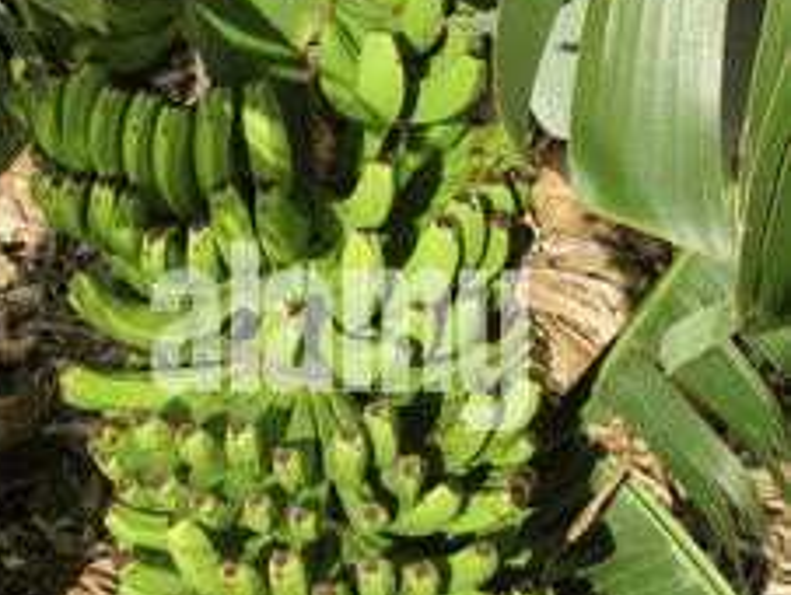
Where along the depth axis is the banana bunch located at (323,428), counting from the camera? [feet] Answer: 6.1 feet
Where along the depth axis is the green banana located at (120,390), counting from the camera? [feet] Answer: 6.2 feet
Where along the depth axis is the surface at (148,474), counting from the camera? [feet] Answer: 6.1 feet
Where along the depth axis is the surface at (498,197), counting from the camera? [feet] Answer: 5.9 feet
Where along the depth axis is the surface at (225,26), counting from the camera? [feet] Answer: 5.5 feet
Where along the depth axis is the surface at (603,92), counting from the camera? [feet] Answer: 4.5 feet
